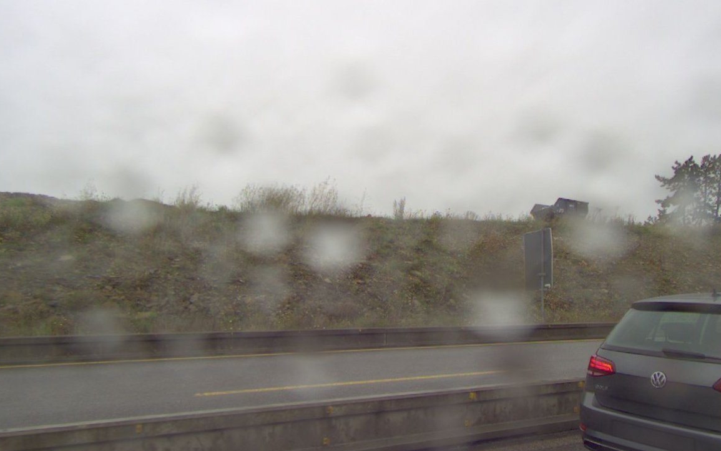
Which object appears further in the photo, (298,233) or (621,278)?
(621,278)

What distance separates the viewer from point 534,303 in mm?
25978

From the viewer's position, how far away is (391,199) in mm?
32735

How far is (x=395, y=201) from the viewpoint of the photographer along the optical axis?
3250 cm

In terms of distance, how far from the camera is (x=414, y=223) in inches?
1204

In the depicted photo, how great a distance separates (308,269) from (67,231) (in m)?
8.28

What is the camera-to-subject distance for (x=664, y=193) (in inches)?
2923

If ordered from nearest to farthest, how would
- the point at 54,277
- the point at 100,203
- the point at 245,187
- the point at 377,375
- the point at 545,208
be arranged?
the point at 377,375
the point at 54,277
the point at 100,203
the point at 245,187
the point at 545,208

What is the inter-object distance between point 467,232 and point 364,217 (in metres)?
5.91

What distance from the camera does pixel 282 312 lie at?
18513 mm

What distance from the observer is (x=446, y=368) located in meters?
9.87

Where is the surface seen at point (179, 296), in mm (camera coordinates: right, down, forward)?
(-5676, 2129, 19086)

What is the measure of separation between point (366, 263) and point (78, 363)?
15.0m

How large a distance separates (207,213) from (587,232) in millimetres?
23088

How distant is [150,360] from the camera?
10687 millimetres

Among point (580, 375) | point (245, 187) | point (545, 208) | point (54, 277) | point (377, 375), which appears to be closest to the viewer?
point (580, 375)

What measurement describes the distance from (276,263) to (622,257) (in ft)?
69.5

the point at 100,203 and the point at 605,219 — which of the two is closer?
the point at 100,203

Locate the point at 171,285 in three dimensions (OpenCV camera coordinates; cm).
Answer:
(-596, 182, 1923)

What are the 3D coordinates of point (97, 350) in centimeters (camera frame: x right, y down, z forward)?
(-475, 217, 1093)

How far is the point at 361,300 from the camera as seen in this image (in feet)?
71.7

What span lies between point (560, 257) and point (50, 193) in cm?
2352

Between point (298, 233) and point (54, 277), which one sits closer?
point (54, 277)
